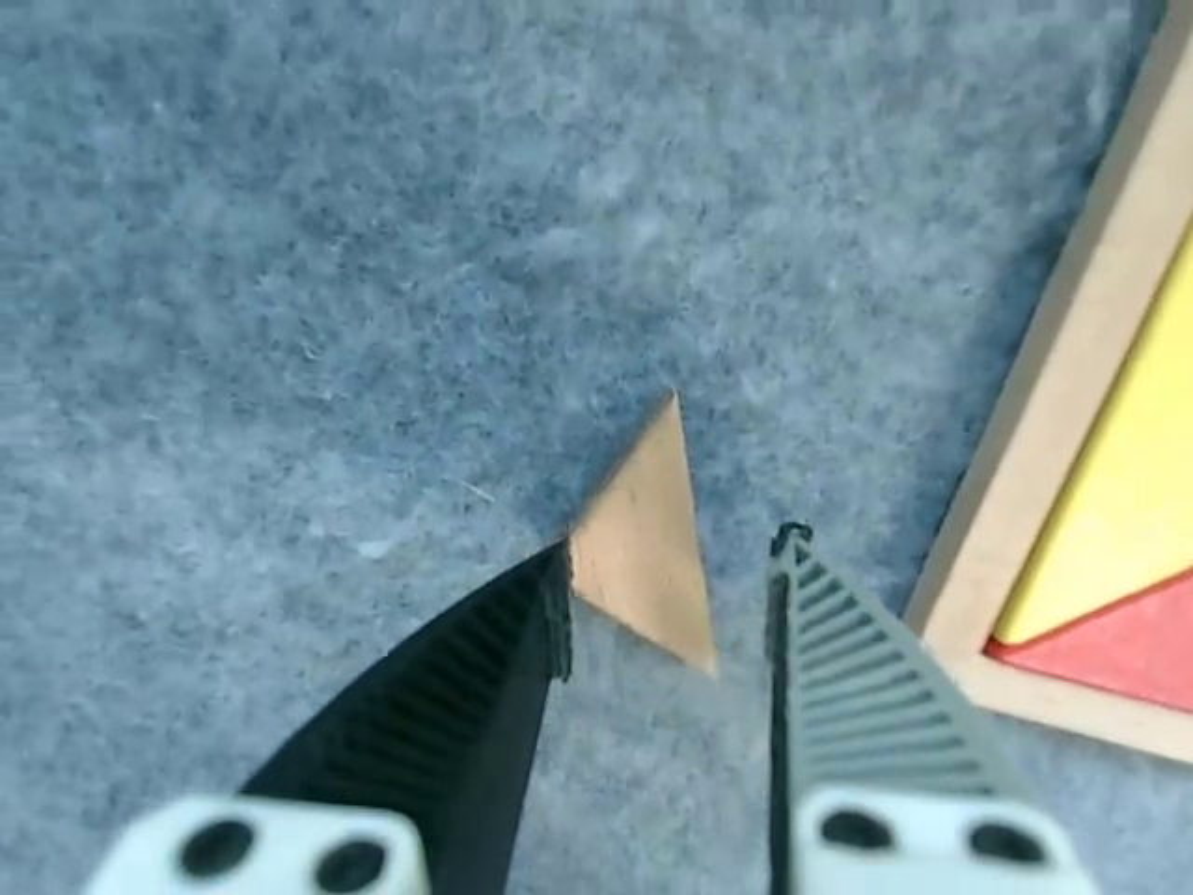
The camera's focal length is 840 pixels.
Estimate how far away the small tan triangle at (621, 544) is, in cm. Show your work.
True size ≈ 2.0 cm
Opposite edges: (572, 552), (695, 533)
Apparent size = √((695 − 572)² + (552 − 533)²) = 124 px
Distance = focal length × true size / apparent size = 840 × 2.0 / 124 = 13.5 cm
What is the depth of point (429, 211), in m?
0.123
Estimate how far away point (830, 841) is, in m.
0.074
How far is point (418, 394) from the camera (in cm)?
13.2
